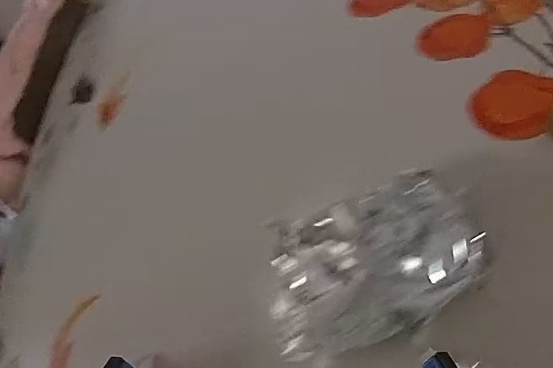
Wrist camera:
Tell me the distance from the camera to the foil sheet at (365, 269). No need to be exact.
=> 25 cm.
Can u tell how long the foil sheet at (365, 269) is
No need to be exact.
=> 13 cm.
